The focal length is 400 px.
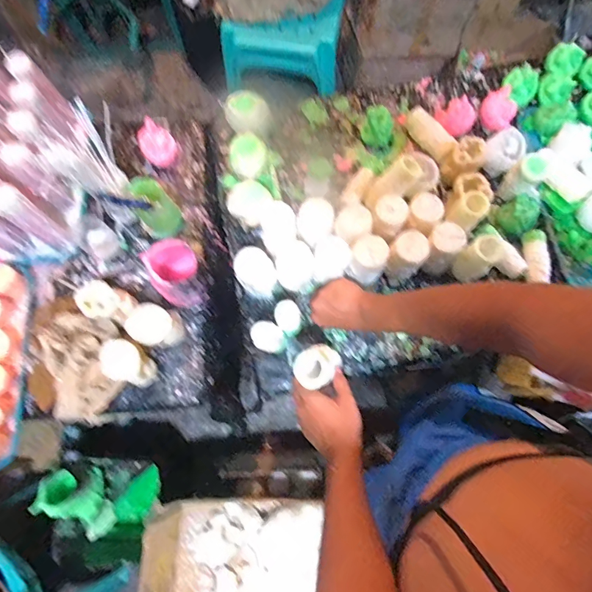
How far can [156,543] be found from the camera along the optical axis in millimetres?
901

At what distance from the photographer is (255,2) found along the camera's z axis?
3.895ft

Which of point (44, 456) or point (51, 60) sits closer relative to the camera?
point (44, 456)

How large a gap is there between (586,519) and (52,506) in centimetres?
99.7

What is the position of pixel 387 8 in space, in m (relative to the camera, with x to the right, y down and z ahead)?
(0.297, -0.932, 1.265)

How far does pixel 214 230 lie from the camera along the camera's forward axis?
2.651 ft

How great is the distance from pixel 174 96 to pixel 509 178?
1.448 metres

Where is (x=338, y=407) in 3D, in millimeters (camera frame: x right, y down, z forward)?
(61, 160, 579)

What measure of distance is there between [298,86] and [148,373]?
1072 millimetres

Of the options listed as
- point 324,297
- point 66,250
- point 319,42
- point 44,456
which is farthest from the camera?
point 44,456

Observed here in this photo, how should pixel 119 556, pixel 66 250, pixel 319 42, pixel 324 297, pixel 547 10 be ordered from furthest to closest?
pixel 547 10
pixel 319 42
pixel 119 556
pixel 66 250
pixel 324 297

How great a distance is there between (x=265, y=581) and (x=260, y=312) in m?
0.644

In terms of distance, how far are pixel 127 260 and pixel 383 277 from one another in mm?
487

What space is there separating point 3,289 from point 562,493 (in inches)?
33.27

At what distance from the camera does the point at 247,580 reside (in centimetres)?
94.3

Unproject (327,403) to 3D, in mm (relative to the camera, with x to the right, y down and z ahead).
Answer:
(46, 154, 583)

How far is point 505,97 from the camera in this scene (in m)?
0.765

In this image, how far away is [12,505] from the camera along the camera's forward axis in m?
1.185

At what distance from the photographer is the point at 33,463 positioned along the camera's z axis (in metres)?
1.266

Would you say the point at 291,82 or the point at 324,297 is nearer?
the point at 324,297

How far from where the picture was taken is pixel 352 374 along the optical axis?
70.9cm

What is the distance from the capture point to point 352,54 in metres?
1.420

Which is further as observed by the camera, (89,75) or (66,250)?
(89,75)
